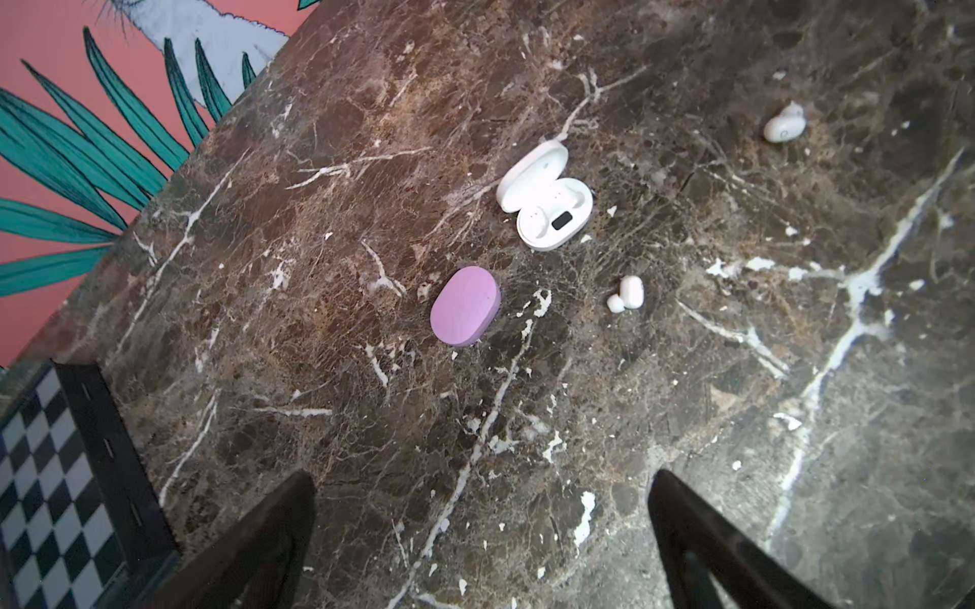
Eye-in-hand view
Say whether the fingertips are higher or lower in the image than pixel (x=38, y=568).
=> higher
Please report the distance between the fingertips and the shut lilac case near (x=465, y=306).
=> 16.4 centimeters
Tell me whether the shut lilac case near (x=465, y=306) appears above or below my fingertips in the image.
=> above
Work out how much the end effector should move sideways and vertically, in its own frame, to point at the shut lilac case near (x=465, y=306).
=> 0.6 centimeters left, 3.3 centimeters down
